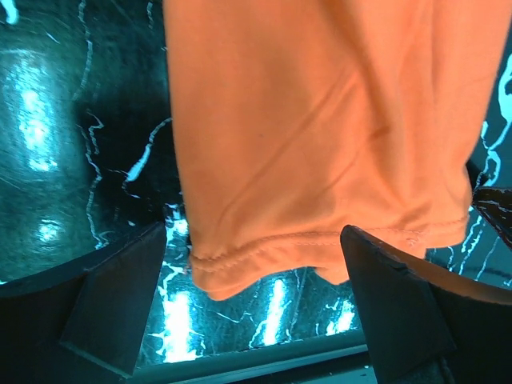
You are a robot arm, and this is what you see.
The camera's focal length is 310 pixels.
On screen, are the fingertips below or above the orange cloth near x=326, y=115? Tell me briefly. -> The fingertips appear below the orange cloth near x=326, y=115 in the image.
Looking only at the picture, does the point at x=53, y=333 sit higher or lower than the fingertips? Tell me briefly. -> In the picture, the point at x=53, y=333 appears lower than the fingertips.
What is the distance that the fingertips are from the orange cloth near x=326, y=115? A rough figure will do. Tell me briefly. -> From the fingertips, the distance to the orange cloth near x=326, y=115 comes to 68 mm.
